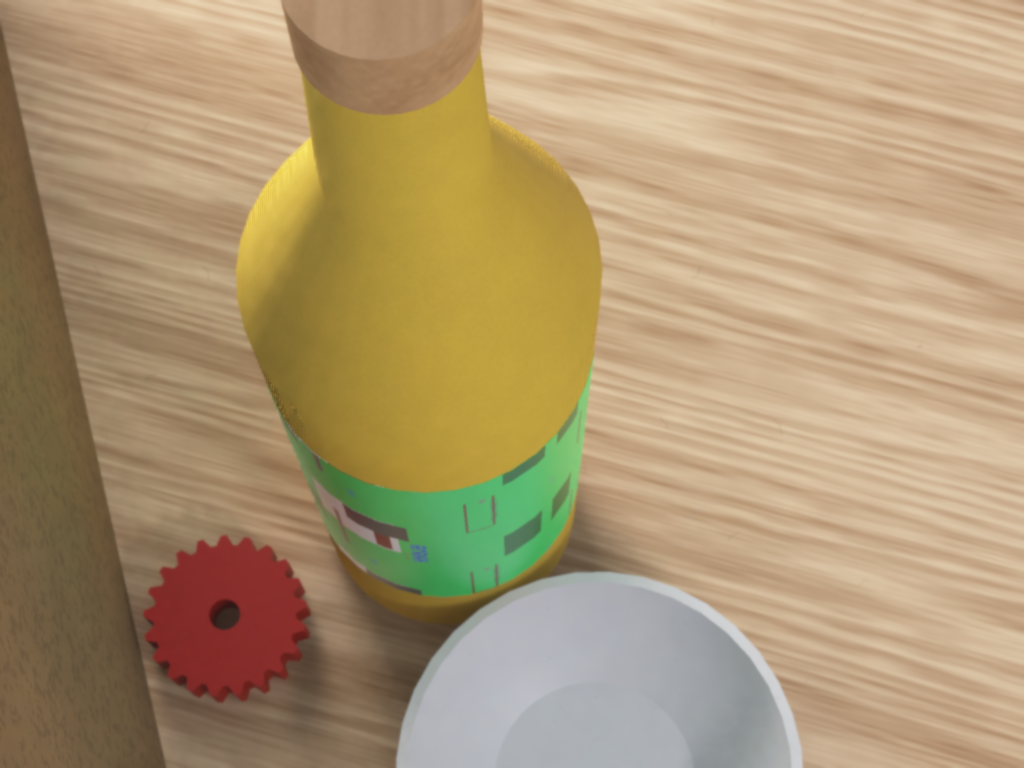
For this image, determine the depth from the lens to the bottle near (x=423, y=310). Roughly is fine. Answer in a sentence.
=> It's roughly 33 centimeters from the lens.
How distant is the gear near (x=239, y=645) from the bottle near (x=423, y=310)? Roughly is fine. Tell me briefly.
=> approx 22 centimeters
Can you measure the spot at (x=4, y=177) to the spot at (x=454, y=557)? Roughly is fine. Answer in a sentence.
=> They're about 18 centimeters apart.
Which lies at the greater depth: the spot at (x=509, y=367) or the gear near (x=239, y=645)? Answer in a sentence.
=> It's the gear near (x=239, y=645).
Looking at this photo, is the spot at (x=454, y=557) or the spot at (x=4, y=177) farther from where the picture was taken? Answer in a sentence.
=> That's the spot at (x=4, y=177).
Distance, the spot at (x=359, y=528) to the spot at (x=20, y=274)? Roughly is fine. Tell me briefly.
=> ~13 centimeters
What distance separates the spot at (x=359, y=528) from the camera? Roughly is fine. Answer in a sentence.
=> That's 44 centimeters.
